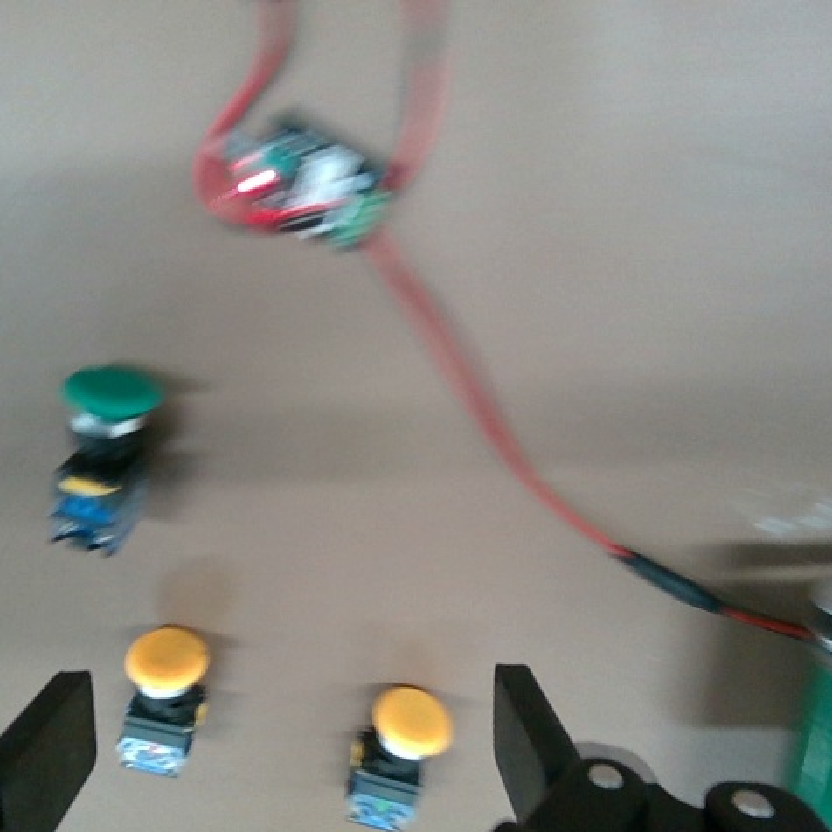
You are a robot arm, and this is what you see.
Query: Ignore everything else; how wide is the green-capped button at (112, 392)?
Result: That'd be about 4.0 centimeters.
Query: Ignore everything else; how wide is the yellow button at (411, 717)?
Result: That'd be about 4.0 centimeters.
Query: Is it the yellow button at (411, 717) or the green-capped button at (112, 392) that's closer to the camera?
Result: Closer: the green-capped button
